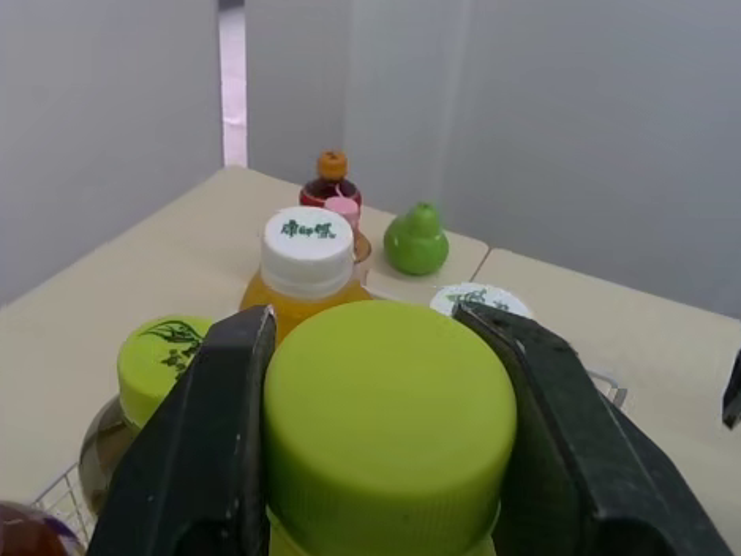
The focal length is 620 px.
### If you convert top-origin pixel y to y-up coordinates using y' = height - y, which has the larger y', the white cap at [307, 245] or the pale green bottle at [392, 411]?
the white cap

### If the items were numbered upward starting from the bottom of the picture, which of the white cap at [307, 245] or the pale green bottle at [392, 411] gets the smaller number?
the pale green bottle

